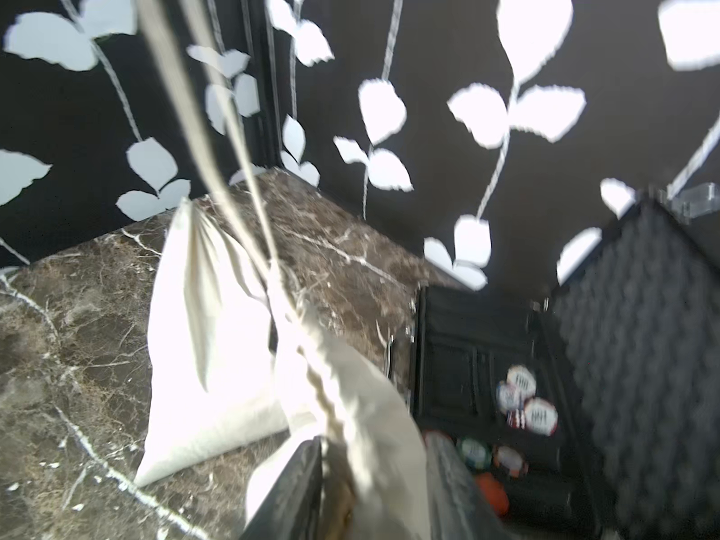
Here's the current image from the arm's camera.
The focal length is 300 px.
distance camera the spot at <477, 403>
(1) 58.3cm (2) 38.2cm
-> 2
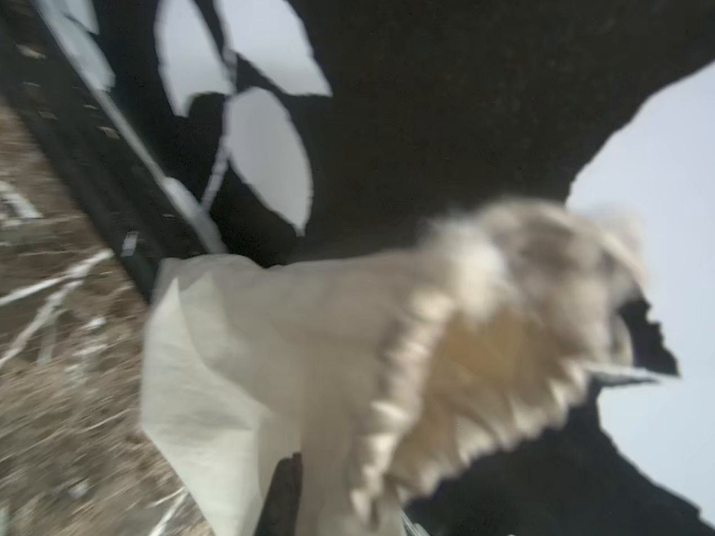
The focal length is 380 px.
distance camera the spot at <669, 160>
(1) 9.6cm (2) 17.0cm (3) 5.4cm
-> 1
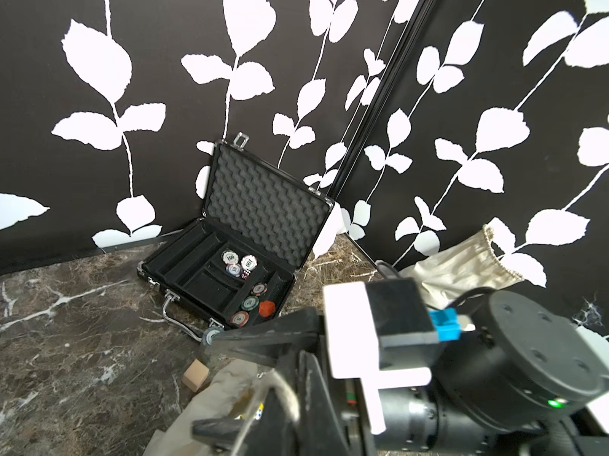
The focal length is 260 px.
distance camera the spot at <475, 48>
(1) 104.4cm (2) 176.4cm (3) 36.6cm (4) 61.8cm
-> 4
